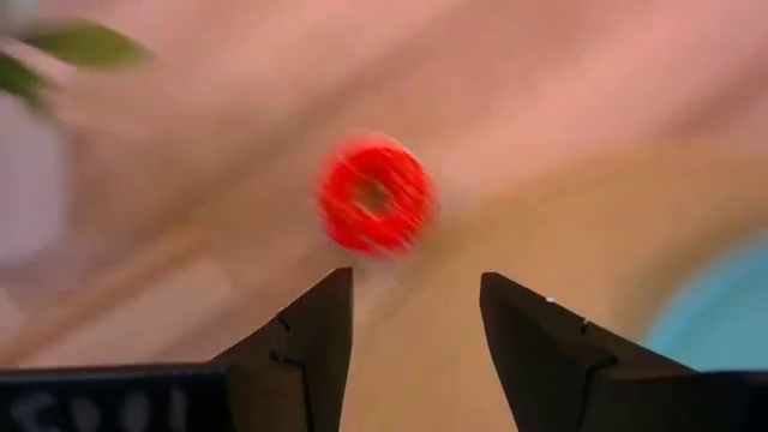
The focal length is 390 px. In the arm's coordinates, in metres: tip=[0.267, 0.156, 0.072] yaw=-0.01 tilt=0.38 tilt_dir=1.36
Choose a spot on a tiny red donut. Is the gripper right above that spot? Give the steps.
Tiny red donut: at (373, 196)
Spot straight below the gripper: (395, 262)
Offset right in the image ≈ -0.011 m
Offset up in the image ≈ 0.033 m
Image right, in the arm's axes = (cos(yaw), sin(yaw)) = (cos(-0.01), sin(-0.01)) = (1.000, -0.010)
Image up, in the arm's axes = (-sin(yaw), cos(yaw)) = (0.010, 1.000)
Move = offset right × image right + offset up × image up = -0.011 × (1.000, -0.010) + 0.033 × (0.010, 1.000) = (-0.011, 0.033) m
Target = tip + move = (0.267, 0.156) + (-0.011, 0.033) = (0.256, 0.189) m
Length of the move = √((-0.011)² + 0.033²) = 0.035 m
Lined up (within 0.02 m)? 0.035 ≥ 0.02, so no
